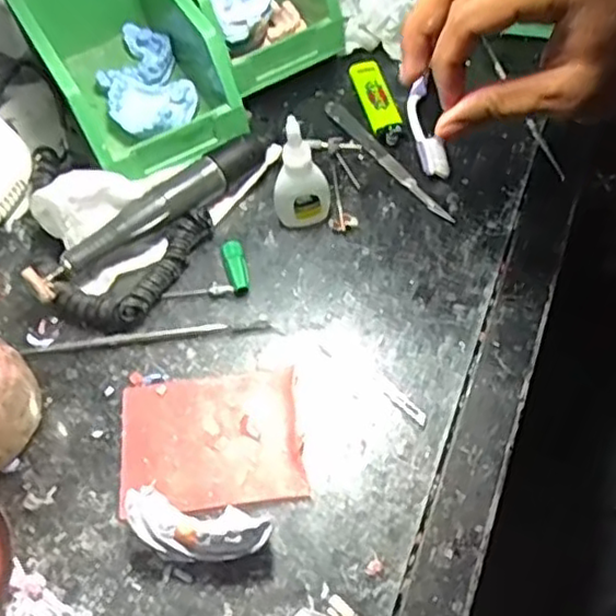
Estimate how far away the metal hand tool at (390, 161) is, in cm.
50.3
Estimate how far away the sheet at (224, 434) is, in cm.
39.6
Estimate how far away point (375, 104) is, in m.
0.52
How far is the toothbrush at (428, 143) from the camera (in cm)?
49.5
